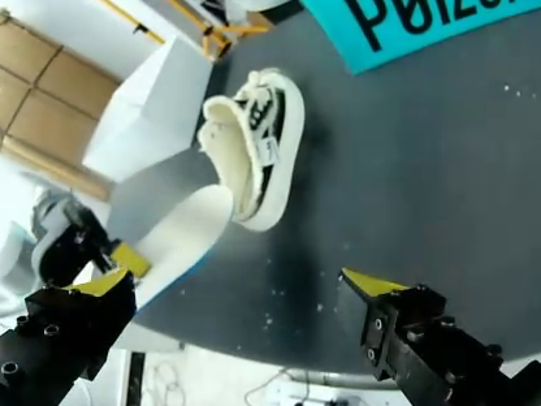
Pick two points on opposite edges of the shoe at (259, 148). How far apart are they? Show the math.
Real size: about 14.1 cm
Edge pixels: (198, 135), (296, 156)
Apparent size = sqrt((296 - 198)^2 + (156 - 135)^2) = 100 px
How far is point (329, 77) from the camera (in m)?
0.40
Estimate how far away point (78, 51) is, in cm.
150.3
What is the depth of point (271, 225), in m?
0.35
